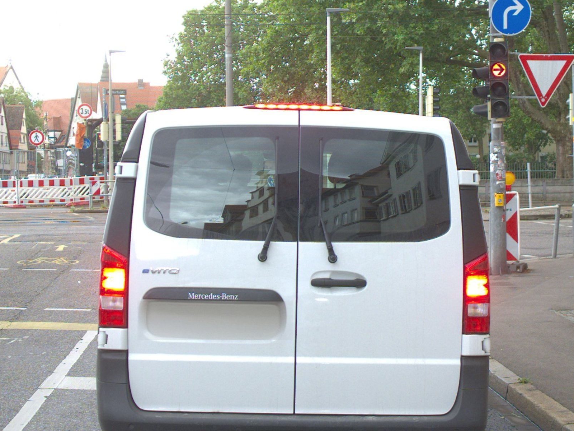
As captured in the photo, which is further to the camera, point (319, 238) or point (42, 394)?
point (42, 394)

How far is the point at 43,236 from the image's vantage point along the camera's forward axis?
26406mm

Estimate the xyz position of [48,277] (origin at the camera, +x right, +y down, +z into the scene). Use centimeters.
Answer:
(-329, 85, 1694)

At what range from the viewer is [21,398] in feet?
28.0

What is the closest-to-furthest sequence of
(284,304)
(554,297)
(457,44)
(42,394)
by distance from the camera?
(284,304) < (42,394) < (554,297) < (457,44)

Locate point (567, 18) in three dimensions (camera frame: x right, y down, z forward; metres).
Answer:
(11.21, -7.81, 49.11)

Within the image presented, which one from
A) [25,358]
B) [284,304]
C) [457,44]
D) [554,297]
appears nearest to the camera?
[284,304]

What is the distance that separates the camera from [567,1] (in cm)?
4300

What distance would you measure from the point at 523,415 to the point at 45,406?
10.6 ft

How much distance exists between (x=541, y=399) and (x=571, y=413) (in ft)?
1.36

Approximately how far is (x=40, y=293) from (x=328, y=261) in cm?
993

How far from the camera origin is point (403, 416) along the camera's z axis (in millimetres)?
5452

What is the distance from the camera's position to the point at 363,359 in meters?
5.49

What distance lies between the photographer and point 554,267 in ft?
63.3

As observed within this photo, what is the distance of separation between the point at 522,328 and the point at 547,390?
3.35 metres

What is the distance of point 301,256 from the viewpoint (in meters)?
5.43

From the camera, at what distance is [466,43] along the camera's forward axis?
49.0 m

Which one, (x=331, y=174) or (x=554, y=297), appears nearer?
(x=331, y=174)

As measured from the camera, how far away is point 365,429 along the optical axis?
5.43 meters

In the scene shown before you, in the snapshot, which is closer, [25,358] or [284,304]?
[284,304]

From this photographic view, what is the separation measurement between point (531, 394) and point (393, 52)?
43568 mm

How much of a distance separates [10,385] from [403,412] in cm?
438

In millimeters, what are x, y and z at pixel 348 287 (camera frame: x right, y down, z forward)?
(274, 318, 5448)
